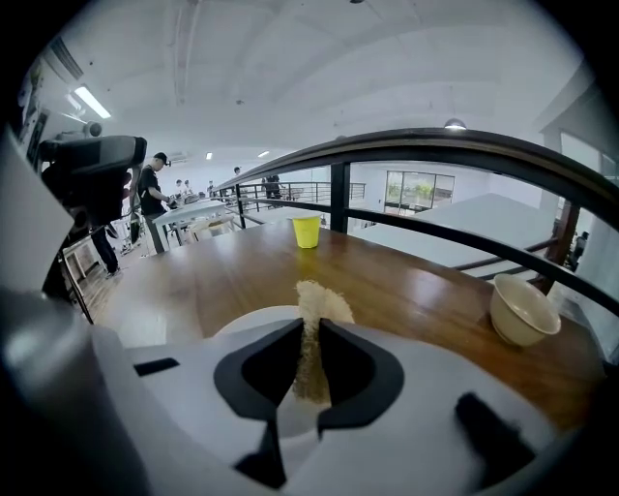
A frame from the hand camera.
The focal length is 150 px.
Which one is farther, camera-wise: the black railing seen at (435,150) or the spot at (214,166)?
The spot at (214,166).
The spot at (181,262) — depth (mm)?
Approximately 288 mm.
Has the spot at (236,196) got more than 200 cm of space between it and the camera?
Nope.
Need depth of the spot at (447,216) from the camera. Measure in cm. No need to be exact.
Approximately 124 cm.
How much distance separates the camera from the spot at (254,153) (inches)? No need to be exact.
Approximately 172 in.
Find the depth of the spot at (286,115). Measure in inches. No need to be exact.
Approximately 139 in.
